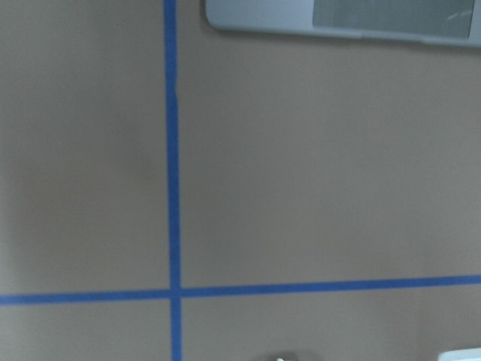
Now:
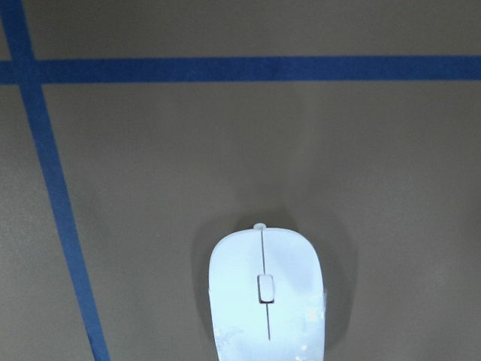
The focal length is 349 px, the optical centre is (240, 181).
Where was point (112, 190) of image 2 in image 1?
[204, 346]
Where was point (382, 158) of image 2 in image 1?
[335, 324]
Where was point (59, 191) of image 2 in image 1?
[177, 347]
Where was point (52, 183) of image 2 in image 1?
[174, 343]
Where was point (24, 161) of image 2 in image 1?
[162, 333]
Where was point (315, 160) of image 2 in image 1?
[305, 326]
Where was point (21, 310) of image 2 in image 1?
out of view
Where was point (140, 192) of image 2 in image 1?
[218, 346]
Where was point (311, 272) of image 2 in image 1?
out of view
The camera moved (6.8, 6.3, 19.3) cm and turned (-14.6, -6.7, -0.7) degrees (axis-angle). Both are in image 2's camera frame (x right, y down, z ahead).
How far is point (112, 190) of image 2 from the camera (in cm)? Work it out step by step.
In image 1: (204, 346)
Lens distortion: small
Without the rotation = (204, 346) rotated by (14.6, 6.7, 0.7) degrees = (245, 246)
Shift in x = 245 - 112 = 133 px
Pixels from centre = 245 - 240 = 5 px
Depth = (focal length · move right - pixels from centre · move ahead) / shift = (349 · 6.8 - 5 · 19.3) / 133 = (2373.2 - 96.5) / 133 = 2276.7 / 133 = 17.1 cm
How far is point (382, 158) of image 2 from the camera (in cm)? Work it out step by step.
In image 1: (335, 324)
Lens distortion: small
Without the rotation = (335, 324) rotated by (14.6, 6.7, 0.7) degrees = (371, 233)
Shift in y = 233 - 158 = 75 px
Pixels from centre = 233 - 181 = 52 px
Depth = (focal length · move down - pixels from centre · move ahead) / shift = (349 · 6.3 - 52 · 19.3) / 75 = (2198.7 - 1003.6) / 75 = 1195.1 / 75 = 15.9 cm
